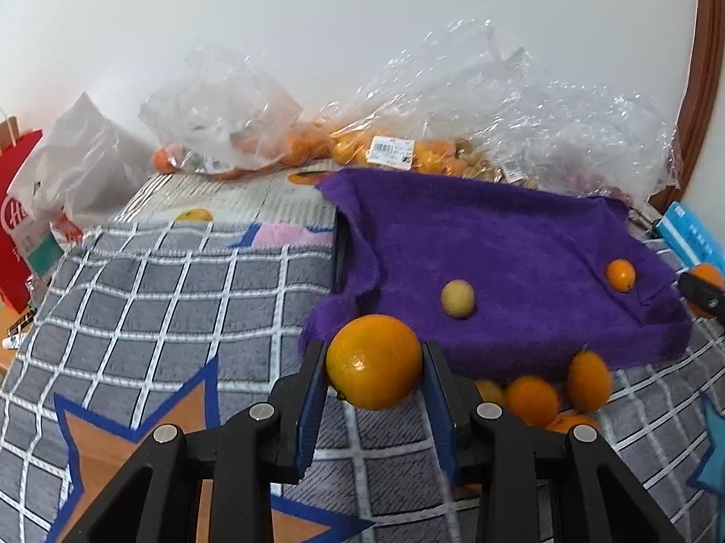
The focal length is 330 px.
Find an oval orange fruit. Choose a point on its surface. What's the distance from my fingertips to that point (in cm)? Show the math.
Where the fingertips would meet: at (373, 353), depth ≈ 13.1 cm
Oval orange fruit: at (374, 359), depth ≈ 9.8 cm
Ahead = object depth - fingertip depth = 9.8 - 13.1 = -3.3 cm
Right of the fingertips ≈ 0.0 cm
Down from the fingertips ≈ -0.7 cm
Distance = sqrt(ahead^2 + right^2 + down^2) = sqrt((-3.3)^2 + 0.0^2 + (-0.7)^2) = 3.4 cm
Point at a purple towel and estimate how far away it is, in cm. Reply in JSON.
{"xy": [534, 256], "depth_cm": 28.9}
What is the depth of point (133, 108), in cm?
38.7
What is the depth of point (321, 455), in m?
0.143
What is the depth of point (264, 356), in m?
0.182
